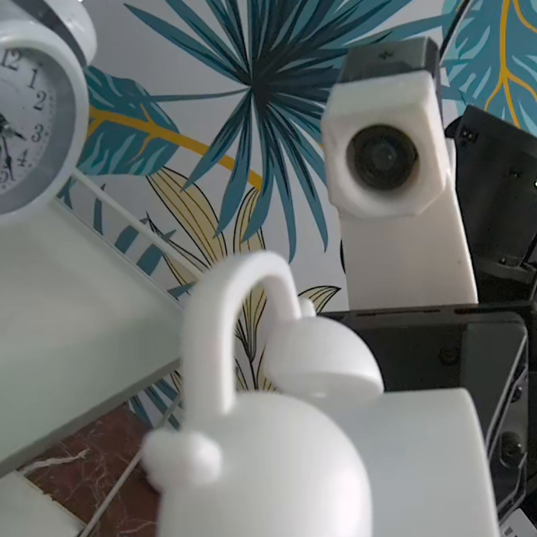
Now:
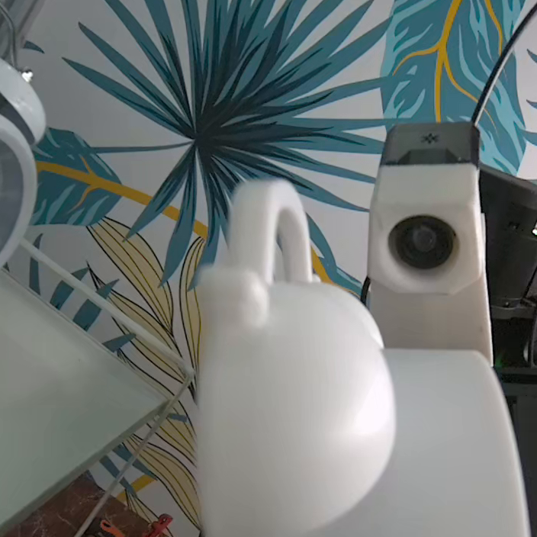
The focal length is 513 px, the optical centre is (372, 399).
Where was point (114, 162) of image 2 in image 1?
[173, 110]
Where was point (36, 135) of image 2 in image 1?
[88, 59]
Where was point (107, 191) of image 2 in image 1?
[165, 140]
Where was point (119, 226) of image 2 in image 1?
[177, 176]
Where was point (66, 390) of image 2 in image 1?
[117, 319]
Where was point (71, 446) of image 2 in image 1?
[111, 374]
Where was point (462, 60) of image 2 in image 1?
out of view
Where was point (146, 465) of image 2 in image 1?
hidden
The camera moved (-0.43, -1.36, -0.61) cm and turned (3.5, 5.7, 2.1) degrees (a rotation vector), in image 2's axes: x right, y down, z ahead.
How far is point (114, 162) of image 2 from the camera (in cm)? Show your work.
Match in image 1: (173, 110)
Lens distortion: small, but non-square pixels can throw off triangulation
Estimated depth ~ 69.4 cm
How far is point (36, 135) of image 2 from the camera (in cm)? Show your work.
Match in image 1: (88, 59)
Lens distortion: small, but non-square pixels can throw off triangulation
Estimated depth ~ 22.4 cm
